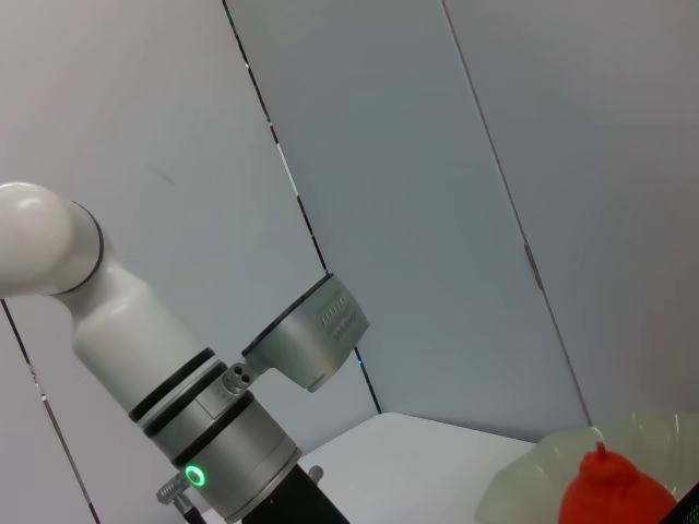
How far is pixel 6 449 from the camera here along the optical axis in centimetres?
80.8

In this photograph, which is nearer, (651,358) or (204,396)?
(204,396)

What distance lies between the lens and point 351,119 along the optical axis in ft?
2.607

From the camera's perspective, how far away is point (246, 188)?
0.939 m

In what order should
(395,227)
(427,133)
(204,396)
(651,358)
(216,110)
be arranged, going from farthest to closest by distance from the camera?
(216,110) > (395,227) > (427,133) > (651,358) > (204,396)

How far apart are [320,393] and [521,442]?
34.0 centimetres

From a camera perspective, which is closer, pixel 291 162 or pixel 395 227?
pixel 395 227

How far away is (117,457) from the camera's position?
86.0 centimetres

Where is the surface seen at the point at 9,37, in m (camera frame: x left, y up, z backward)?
(0.429, 0.280, -0.824)

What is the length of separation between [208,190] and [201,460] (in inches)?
23.49

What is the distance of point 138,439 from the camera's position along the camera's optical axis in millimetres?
870

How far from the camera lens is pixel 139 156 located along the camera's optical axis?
87.8cm

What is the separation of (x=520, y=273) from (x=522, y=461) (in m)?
0.183

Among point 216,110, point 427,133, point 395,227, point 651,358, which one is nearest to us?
point 651,358

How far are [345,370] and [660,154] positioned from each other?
1.991 ft

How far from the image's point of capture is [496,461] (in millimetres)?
697

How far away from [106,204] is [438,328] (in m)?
0.452

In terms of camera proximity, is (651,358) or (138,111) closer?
(651,358)

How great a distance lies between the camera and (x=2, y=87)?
816 millimetres

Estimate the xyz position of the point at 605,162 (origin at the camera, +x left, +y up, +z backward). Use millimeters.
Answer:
(-195, 80, -522)

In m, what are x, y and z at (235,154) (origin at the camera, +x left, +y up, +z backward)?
(0.171, 0.154, -0.935)

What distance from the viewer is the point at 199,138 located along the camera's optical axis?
3.000 feet
